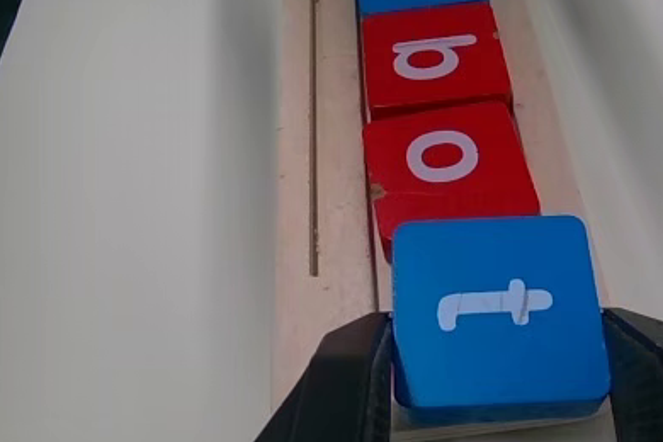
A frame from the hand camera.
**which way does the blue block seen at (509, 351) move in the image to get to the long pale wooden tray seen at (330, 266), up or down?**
Up

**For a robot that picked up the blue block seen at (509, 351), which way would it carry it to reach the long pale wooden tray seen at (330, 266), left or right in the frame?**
Left

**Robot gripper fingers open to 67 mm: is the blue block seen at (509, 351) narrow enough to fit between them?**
Yes

